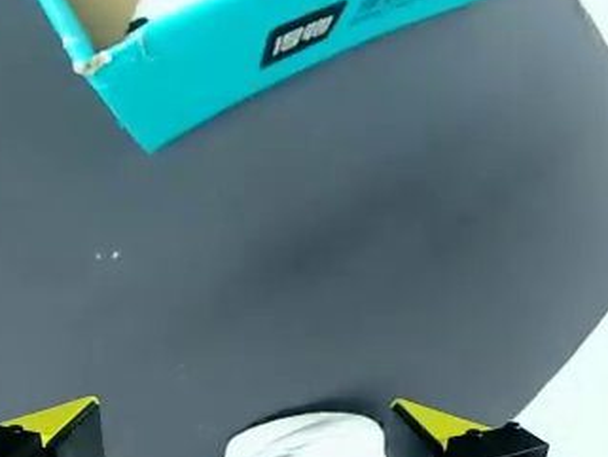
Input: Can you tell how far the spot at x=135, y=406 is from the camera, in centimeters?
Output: 27.4
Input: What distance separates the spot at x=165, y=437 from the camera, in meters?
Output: 0.278
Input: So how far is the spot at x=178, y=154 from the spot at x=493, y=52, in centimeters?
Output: 33.3
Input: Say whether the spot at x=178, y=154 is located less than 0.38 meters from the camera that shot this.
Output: yep
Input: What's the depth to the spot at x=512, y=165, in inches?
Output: 14.1
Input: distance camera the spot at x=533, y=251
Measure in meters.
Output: 0.361
